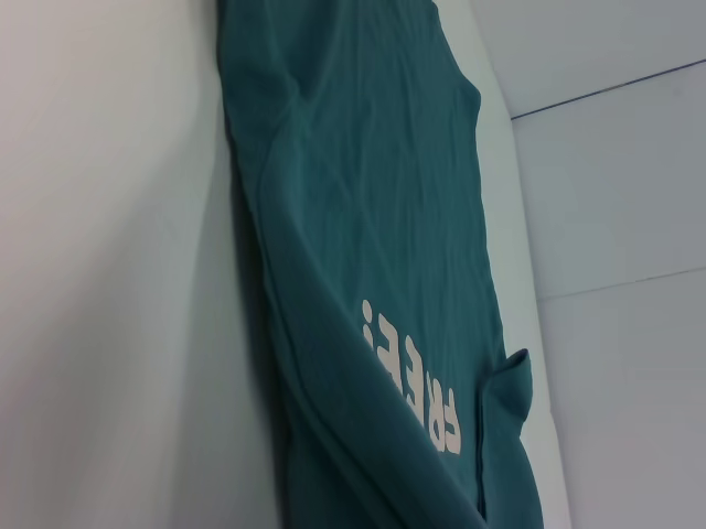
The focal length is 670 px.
Comparing the spot at pixel (565, 219) and the spot at pixel (400, 441), the more distant object is the spot at pixel (565, 219).
The spot at pixel (361, 443) lies at roughly 25.5 centimeters from the camera.
The spot at pixel (683, 30) sits 110.1 centimeters from the camera.
The camera is separated from the spot at pixel (688, 341) by 97.1 centimeters.
The estimated depth of the spot at pixel (571, 235) from the camera is 113.1 centimeters.
Measured from the camera, the spot at pixel (405, 196) is 49.8 centimeters away.
